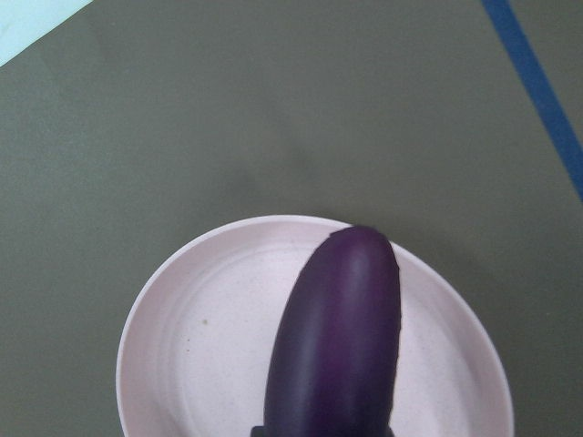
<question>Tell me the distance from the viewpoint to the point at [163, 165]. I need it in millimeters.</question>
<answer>Maybe 240 mm.</answer>
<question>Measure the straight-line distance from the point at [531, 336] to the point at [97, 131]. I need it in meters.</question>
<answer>roughly 0.260 m</answer>
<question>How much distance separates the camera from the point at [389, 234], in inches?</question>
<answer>Close to 8.6 in.</answer>
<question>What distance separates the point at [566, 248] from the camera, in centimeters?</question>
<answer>Somewhere near 20.1 cm.</answer>
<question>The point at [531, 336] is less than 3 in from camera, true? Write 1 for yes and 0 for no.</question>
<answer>0</answer>
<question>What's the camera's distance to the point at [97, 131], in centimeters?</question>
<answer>I'd say 24.8 cm.</answer>
